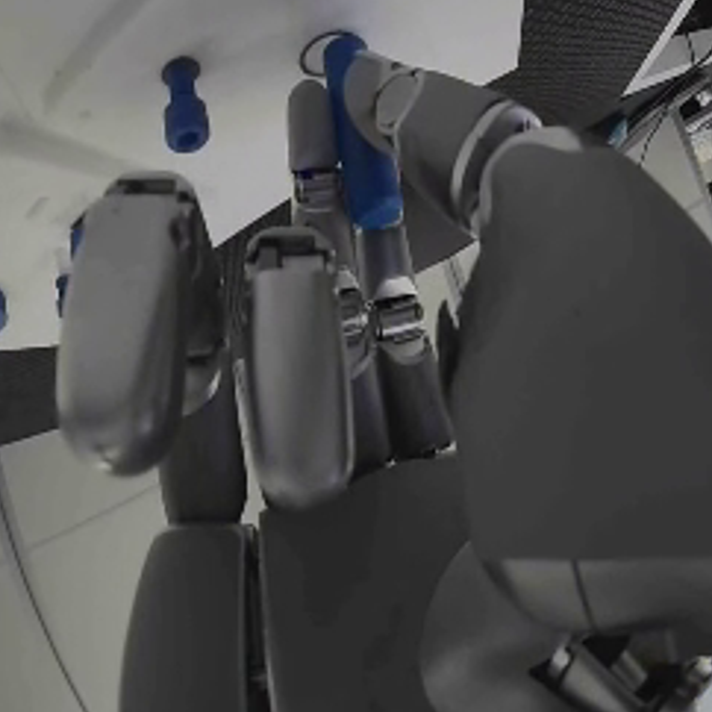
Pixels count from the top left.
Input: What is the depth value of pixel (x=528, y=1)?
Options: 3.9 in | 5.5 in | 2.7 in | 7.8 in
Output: 5.5 in
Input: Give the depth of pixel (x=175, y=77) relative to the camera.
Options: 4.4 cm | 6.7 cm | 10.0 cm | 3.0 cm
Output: 10.0 cm
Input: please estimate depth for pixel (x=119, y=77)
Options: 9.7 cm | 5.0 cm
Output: 9.7 cm
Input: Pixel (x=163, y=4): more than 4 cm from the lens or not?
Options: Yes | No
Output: Yes
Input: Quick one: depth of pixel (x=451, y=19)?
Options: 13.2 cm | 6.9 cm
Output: 13.2 cm
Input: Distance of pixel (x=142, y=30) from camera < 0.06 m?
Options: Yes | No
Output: No
